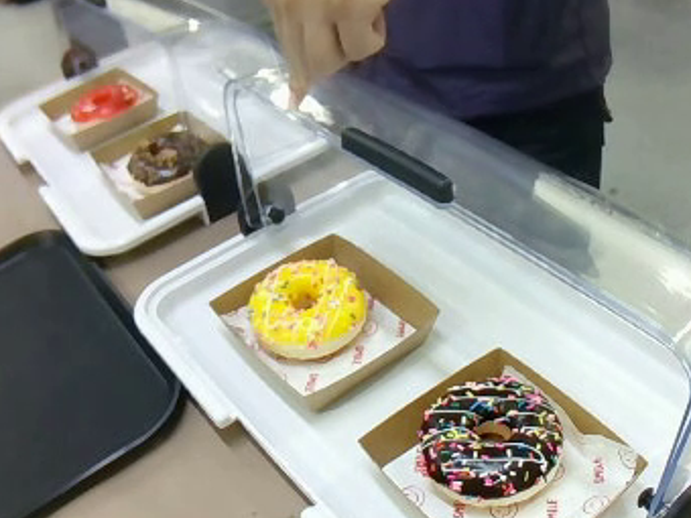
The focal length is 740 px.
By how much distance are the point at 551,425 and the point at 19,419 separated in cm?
42.2

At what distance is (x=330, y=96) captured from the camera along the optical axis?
1.630 feet

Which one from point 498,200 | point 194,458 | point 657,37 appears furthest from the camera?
point 657,37

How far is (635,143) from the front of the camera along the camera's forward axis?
2.39m

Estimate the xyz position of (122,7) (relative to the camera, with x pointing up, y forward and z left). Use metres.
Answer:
(0.277, 0.749, 0.245)

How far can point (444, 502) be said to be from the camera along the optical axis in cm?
44.3

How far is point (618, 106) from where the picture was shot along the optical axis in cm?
258.1

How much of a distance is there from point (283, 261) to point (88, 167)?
0.37 metres

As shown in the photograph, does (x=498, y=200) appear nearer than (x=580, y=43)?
Yes

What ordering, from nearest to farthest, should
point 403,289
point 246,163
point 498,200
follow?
1. point 498,200
2. point 403,289
3. point 246,163

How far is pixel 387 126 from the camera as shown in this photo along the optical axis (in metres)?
0.45

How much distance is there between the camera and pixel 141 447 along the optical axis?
525mm

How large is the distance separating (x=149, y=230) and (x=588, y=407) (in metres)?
0.44

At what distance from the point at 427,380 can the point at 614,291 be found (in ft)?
0.73

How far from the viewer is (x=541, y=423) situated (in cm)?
44.7

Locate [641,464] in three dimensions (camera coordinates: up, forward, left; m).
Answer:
(-0.129, 0.428, -0.187)

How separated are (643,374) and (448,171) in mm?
238

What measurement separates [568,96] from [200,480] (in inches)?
22.49

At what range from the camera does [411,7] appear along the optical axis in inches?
30.08

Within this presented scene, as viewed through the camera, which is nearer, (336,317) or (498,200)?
(498,200)

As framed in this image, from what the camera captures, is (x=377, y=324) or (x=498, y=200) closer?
(x=498, y=200)

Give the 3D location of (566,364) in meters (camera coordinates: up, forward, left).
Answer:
(-0.079, 0.534, -0.166)

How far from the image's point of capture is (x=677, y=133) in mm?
2411
